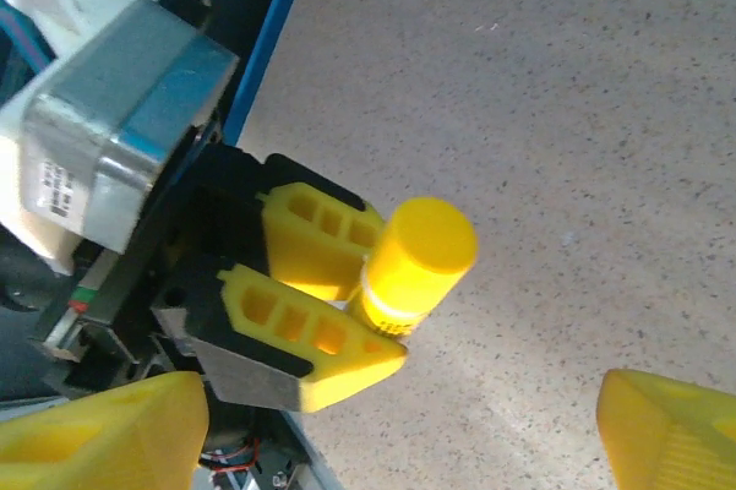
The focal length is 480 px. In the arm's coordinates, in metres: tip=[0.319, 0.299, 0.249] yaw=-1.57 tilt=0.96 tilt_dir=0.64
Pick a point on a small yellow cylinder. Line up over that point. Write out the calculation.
Small yellow cylinder: pixel (425, 249)
Going straight down, the gripper lands at: (674, 358)
Error right in the image ≈ -0.010 m
Error up in the image ≈ 0.034 m
Image right, in the arm's axes = (cos(yaw), sin(yaw)) = (cos(-1.57), sin(-1.57)) = (0.001, -1.000)
Image up, in the arm's axes = (-sin(yaw), cos(yaw)) = (1.000, 0.001)
Move = error right · image right + error up · image up = -0.010 · (0.001, -1.000) + 0.034 · (1.000, 0.001) = (0.034, 0.010) m
New position = tip + move = (0.319, 0.299) + (0.034, 0.010) = (0.353, 0.309) m
Distance to move = √(0.034² + 0.010²) = 0.035 m
Lined up before moving (within 0.02 m)? 0.035 ≥ 0.02, so no
